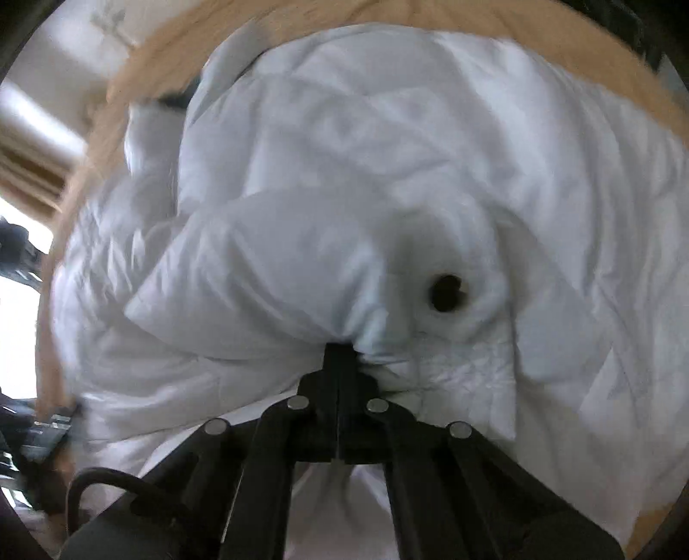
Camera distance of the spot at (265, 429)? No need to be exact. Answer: approximately 65 mm
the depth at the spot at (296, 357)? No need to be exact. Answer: approximately 113 mm
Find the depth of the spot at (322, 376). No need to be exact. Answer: approximately 91 mm
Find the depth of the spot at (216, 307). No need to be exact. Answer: approximately 104 mm
